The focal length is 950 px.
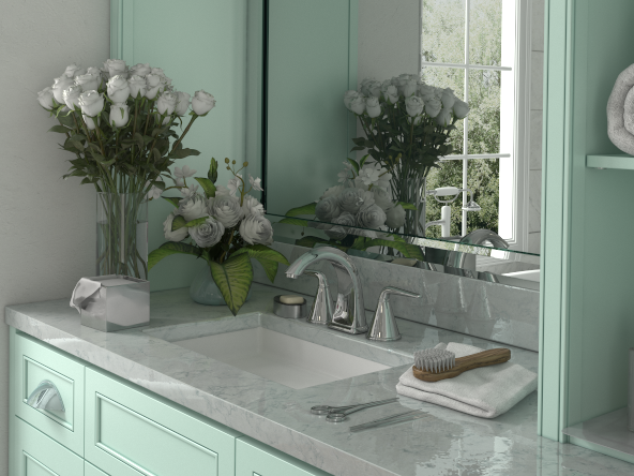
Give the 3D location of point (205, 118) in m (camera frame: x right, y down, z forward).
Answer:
(-0.33, -0.35, 2.78)

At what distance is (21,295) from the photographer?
8.41 ft

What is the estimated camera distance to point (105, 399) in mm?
2123

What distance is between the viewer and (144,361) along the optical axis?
2.00 meters

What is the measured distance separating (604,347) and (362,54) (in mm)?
1162

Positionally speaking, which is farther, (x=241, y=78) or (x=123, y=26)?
(x=241, y=78)

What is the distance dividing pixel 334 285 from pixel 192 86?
28.1 inches

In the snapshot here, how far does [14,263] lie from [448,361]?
4.25ft

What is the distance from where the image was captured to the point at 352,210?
2.54 meters

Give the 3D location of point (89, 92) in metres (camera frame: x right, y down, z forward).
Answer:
(-0.54, -0.35, 2.26)

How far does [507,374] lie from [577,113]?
0.55 metres

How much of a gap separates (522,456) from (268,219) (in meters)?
1.47

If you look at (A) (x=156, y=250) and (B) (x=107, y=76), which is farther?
(A) (x=156, y=250)

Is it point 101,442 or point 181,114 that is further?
point 181,114

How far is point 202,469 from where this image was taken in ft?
6.03

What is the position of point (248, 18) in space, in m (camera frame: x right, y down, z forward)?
(-0.21, -0.66, 2.82)

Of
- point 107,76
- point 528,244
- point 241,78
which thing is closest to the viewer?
point 528,244

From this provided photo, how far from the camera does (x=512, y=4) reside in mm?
2062

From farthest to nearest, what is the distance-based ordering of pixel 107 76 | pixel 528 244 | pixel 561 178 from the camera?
pixel 107 76 → pixel 528 244 → pixel 561 178

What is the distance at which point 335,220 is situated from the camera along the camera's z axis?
8.52ft

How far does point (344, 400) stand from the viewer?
174 centimetres

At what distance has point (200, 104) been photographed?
236cm

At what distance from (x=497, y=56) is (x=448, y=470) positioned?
40.9 inches
